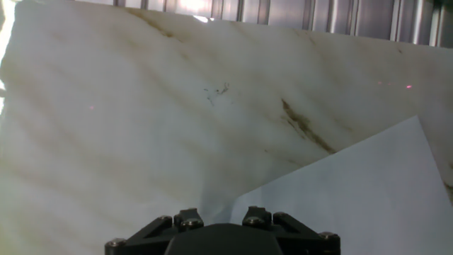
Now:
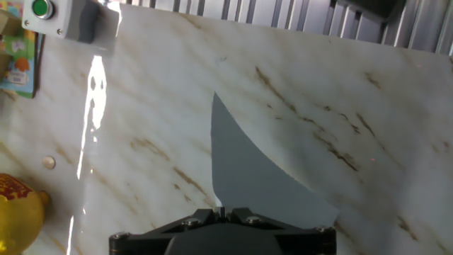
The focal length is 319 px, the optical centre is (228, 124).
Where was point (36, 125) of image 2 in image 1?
out of view
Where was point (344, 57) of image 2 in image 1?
[424, 74]
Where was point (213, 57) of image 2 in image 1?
[203, 89]
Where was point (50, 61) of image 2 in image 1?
out of view
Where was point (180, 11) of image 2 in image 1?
[129, 6]
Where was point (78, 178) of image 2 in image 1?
out of view
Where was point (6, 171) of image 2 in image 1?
out of view
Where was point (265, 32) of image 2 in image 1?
[295, 38]
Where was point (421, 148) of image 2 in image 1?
out of view
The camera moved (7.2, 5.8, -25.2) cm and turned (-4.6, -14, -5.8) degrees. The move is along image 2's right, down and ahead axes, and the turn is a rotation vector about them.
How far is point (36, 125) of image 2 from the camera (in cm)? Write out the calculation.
Match in image 1: out of view, so can't triangulate
Estimated depth ≈ 56.9 cm
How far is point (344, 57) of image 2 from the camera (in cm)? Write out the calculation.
Match in image 1: (424, 74)
Lens distortion: small
Corrected for the turn = (424, 74) rotated by (4.6, 14, 5.8) degrees = (565, 63)
Disparity in x = 565 - 344 = 221 px
Pixels from centre = 565 - 228 = 337 px
Depth = (focal length × move right - pixels from centre × move ahead) / disparity = (319 × 7.2 - 337 × (-25.2)) / 221 = (2296.8 - (-8492.4)) / 221 = 10789.2 / 221 = 48.8 cm
